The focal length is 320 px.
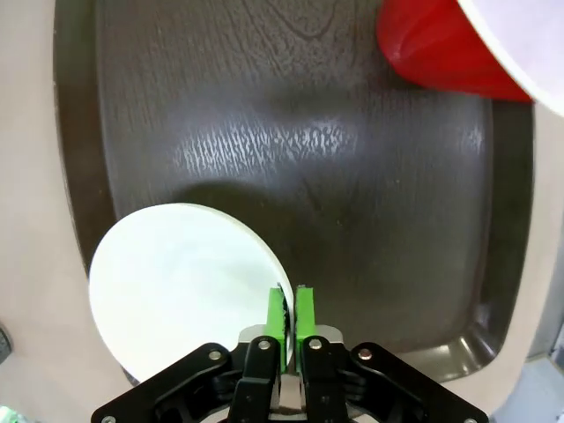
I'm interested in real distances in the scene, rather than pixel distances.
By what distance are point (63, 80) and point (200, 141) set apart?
97mm

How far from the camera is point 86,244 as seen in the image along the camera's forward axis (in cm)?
17.1

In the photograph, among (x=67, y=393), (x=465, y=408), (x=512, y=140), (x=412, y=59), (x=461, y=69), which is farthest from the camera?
(x=67, y=393)

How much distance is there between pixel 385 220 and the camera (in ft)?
0.618

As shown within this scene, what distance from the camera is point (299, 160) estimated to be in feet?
0.588

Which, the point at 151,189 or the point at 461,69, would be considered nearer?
the point at 461,69

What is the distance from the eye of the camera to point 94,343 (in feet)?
0.736

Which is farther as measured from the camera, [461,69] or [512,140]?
[512,140]

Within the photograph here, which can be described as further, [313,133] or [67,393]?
[67,393]

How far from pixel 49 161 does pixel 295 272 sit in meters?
0.190

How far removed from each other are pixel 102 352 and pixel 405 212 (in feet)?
0.861

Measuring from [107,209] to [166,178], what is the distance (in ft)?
0.154

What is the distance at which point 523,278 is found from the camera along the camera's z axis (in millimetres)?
205

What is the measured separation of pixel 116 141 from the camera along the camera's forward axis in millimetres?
177

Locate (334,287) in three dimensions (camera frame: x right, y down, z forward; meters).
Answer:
(0.031, 0.045, 0.201)

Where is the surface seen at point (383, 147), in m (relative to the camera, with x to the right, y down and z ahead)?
(0.056, -0.041, 0.176)

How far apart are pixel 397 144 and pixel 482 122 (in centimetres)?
6.3

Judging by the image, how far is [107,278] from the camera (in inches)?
5.90

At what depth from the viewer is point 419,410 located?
0.071m

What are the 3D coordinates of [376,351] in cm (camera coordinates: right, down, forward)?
(2.9, 4.3, 9.5)

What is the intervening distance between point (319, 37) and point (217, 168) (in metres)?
0.096

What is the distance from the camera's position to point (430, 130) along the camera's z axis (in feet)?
0.567

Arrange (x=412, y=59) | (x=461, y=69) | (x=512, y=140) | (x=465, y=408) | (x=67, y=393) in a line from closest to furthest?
(x=465, y=408) → (x=461, y=69) → (x=412, y=59) → (x=512, y=140) → (x=67, y=393)
